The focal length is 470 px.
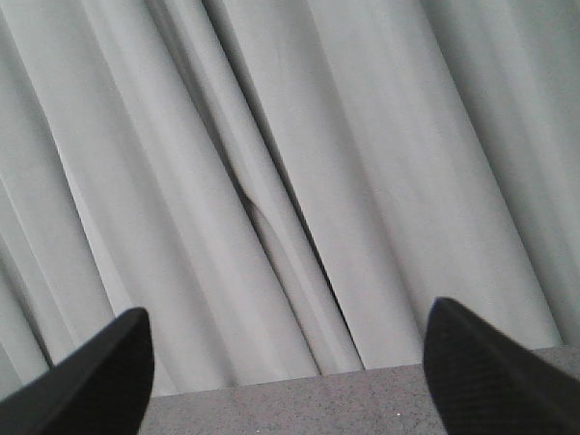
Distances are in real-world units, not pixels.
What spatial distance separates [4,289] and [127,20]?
627mm

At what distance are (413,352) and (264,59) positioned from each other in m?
0.455

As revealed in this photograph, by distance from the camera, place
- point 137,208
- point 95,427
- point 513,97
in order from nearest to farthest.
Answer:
point 95,427, point 513,97, point 137,208

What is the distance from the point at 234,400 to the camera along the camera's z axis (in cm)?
76.7

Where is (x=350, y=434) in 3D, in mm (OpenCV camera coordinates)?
(73, 261, 577)

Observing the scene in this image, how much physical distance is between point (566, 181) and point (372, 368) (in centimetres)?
36.2

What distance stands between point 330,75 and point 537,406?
2.003ft

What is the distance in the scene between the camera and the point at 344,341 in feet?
2.330

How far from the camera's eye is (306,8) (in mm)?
626

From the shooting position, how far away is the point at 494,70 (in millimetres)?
554

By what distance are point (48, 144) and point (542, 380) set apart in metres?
0.908

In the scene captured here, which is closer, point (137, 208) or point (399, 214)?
point (399, 214)

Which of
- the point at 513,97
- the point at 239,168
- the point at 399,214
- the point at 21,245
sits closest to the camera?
the point at 513,97

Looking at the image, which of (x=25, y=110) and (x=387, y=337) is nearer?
(x=387, y=337)

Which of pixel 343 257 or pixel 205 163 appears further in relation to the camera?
pixel 205 163

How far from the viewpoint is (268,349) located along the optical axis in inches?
30.40

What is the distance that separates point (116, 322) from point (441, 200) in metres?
0.555

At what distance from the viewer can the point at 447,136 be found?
573 mm

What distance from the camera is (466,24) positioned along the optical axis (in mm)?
557

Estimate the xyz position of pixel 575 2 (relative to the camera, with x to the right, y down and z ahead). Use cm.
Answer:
(30.5, -23.0, 50.4)

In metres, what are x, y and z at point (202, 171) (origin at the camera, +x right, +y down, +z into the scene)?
(-0.133, -0.070, 0.716)

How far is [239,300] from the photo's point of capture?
0.775 meters

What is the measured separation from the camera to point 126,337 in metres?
0.097
